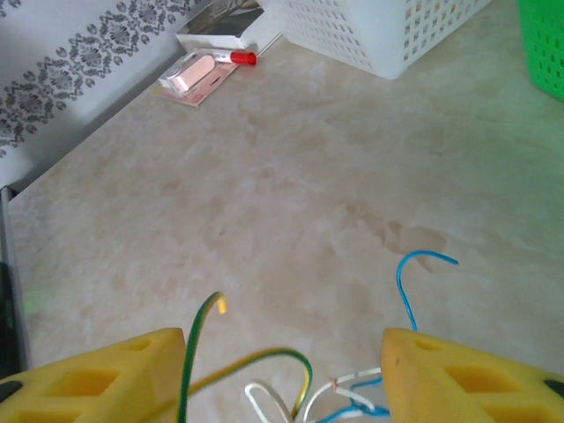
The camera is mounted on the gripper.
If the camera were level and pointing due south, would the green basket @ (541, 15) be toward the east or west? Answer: West
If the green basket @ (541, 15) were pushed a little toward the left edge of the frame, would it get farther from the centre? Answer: No
